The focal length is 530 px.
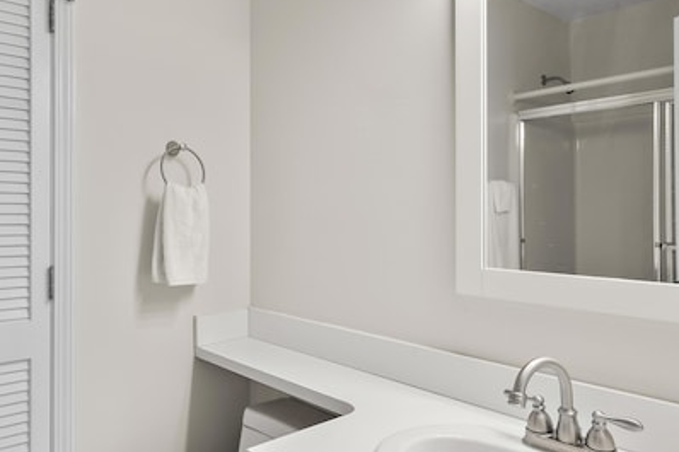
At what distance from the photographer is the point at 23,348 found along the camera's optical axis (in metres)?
1.39

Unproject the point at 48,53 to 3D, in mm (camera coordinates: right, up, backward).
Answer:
(-842, 500, -1439)

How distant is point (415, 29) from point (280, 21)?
611 mm

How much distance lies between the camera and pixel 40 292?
143 centimetres

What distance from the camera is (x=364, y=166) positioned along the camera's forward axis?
5.35ft

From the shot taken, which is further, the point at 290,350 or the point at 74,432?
the point at 290,350

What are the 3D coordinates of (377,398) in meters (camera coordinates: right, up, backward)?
(0.09, -0.44, -1.38)

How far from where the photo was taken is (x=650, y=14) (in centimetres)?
112

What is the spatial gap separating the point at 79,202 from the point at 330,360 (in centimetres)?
92

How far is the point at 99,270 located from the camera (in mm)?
1570

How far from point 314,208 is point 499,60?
0.72 meters

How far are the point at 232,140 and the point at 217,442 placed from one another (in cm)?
112

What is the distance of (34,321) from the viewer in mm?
1419

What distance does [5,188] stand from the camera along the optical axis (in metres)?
1.36

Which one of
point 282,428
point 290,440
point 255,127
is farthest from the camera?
point 255,127

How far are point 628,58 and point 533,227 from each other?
38cm

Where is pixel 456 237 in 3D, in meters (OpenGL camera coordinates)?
(0.28, -0.03, -1.40)

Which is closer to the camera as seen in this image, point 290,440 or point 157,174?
point 290,440

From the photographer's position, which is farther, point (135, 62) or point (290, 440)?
point (135, 62)

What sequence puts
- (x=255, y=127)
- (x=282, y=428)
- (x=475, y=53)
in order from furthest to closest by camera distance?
(x=255, y=127) > (x=282, y=428) > (x=475, y=53)

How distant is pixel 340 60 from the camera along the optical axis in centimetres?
170

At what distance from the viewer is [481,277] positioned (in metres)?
1.33

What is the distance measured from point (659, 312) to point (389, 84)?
2.82ft
